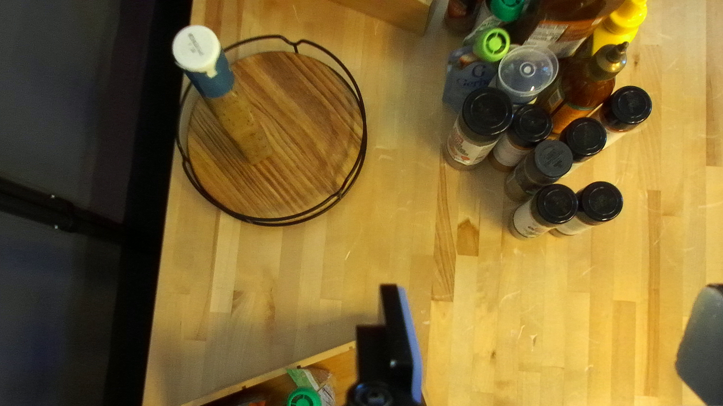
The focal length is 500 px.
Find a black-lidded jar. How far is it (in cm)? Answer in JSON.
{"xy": [548, 209], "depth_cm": 54.0}
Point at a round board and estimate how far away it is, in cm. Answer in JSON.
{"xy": [296, 91], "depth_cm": 65.3}
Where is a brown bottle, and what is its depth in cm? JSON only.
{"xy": [580, 89], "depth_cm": 54.8}
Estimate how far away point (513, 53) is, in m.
0.533
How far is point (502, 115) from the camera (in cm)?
53.3
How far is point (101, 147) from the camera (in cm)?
79.8
